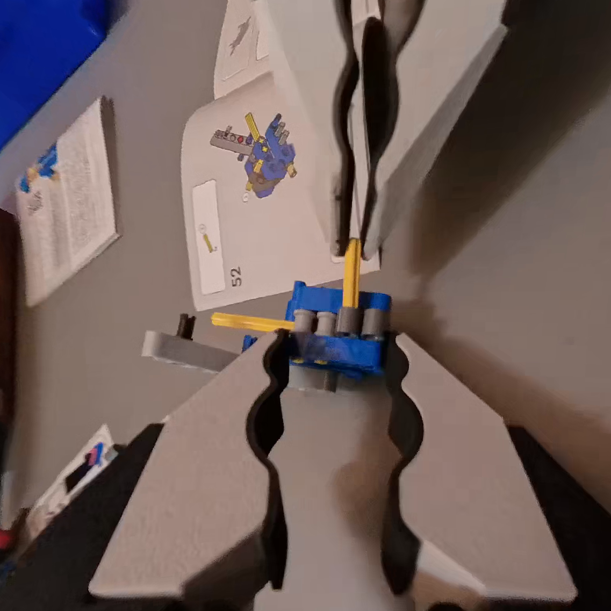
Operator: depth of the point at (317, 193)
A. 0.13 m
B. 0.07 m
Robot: A. 0.13 m
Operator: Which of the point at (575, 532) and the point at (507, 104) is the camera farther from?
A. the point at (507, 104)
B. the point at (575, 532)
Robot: A. the point at (507, 104)
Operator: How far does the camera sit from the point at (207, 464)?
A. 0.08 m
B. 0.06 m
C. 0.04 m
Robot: A. 0.08 m
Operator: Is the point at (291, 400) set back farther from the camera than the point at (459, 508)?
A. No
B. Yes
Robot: B. Yes
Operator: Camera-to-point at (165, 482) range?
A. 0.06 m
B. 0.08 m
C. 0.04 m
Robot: B. 0.08 m
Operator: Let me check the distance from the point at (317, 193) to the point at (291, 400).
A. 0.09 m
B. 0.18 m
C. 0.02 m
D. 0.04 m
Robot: A. 0.09 m
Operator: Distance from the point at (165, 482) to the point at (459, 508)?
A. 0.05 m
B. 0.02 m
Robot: A. 0.05 m
